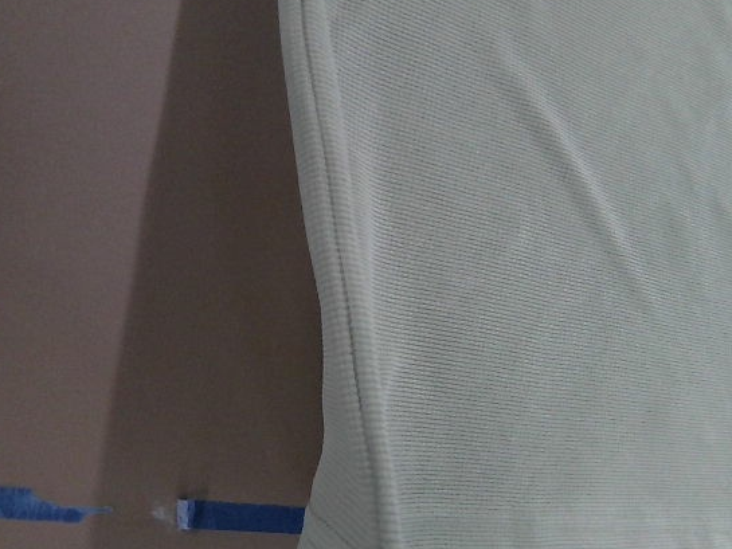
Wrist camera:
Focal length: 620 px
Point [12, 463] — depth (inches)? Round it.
roughly 8 inches

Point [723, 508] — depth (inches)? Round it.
roughly 14 inches

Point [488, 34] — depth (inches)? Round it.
roughly 11 inches

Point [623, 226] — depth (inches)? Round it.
roughly 12 inches

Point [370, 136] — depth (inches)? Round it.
roughly 10 inches

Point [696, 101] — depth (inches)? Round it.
roughly 13 inches

